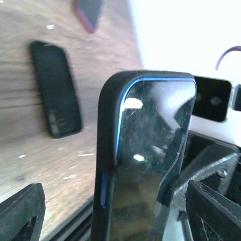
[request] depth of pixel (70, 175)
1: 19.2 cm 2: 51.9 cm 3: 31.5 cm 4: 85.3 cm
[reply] 3
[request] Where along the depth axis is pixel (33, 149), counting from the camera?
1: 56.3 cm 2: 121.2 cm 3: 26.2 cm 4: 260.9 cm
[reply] 3
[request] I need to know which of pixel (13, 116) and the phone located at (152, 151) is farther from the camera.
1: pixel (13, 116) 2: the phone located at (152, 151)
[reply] 1
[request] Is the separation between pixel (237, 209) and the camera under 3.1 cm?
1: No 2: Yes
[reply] 1
